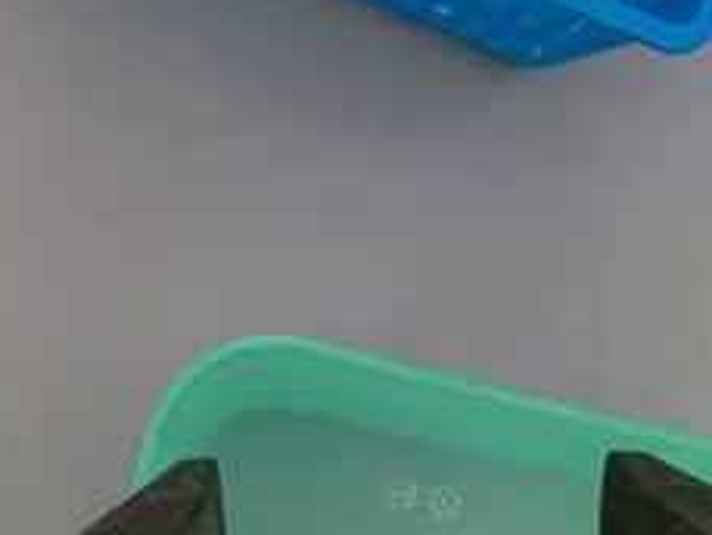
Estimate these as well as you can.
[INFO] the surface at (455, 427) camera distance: 0.204 metres
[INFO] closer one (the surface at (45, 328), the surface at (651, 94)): the surface at (45, 328)
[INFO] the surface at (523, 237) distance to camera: 0.226 metres
